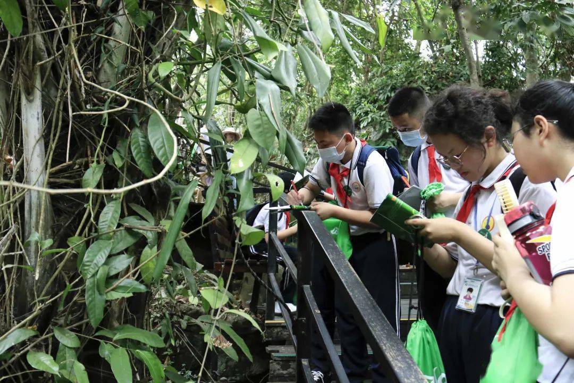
In the real world, the longest dimension of the green leaf near (174, 230) is about 0.3 m.
Measured from the camera, the white school uniform shirt near (482, 213) is 2.6 m away.
